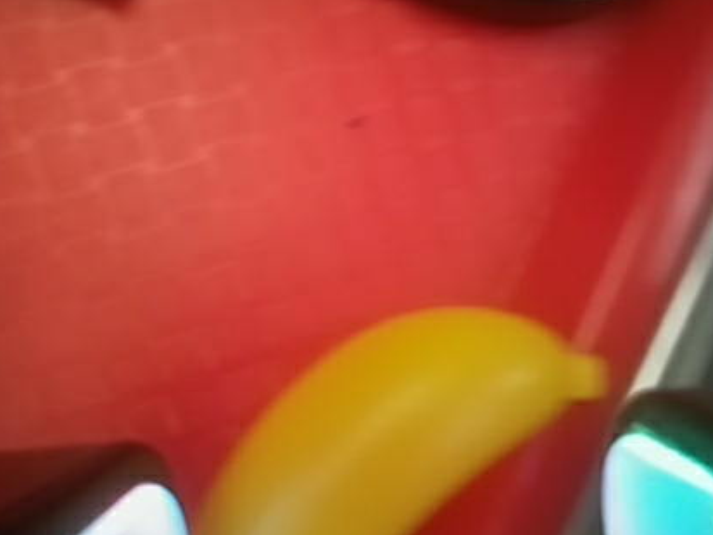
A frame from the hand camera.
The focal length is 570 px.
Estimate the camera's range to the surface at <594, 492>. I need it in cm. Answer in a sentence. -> I'd estimate 8.7 centimeters.
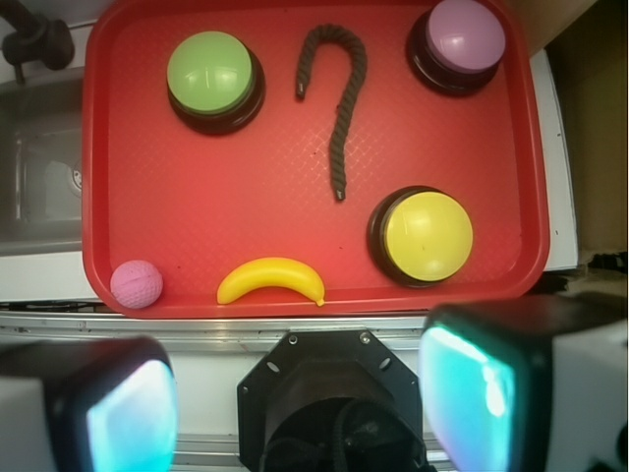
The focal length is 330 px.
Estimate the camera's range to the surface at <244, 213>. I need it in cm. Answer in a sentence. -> I'd estimate 29.0 centimeters.
